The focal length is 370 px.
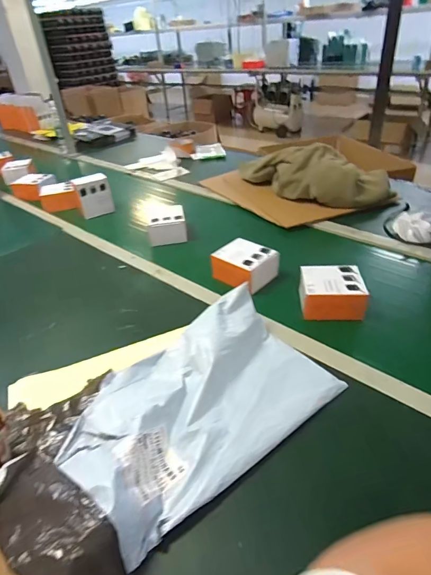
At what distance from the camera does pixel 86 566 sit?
0.35m

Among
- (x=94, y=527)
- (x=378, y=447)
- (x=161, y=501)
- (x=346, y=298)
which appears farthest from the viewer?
(x=346, y=298)

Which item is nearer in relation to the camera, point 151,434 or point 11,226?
point 151,434

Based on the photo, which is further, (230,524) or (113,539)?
(230,524)

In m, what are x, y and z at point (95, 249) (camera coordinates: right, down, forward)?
(-0.298, -0.094, 0.931)

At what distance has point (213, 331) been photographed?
58.3 cm

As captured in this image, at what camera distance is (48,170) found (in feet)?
6.20

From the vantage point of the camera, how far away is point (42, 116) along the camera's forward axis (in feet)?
6.62

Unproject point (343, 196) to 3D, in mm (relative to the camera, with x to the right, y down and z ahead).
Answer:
(347, -248, 1016)

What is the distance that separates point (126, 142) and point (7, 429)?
1.59 m

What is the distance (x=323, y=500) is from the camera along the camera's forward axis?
1.731 ft

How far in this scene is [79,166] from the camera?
1701mm

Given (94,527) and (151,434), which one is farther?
(151,434)

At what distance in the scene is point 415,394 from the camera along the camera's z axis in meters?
0.56

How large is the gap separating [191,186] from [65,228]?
1.398 feet

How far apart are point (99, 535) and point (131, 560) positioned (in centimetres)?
5.3

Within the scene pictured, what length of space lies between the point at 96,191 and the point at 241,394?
815mm

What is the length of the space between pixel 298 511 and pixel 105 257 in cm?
66.3

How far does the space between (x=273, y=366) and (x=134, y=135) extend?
1.59 metres

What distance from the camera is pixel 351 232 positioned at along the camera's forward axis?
96.3 centimetres

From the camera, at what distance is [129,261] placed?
0.90 metres

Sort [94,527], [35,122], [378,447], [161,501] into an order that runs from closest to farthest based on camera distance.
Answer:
[94,527] < [161,501] < [378,447] < [35,122]

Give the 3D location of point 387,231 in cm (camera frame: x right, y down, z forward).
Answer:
(43.2, -14.1, 93.8)
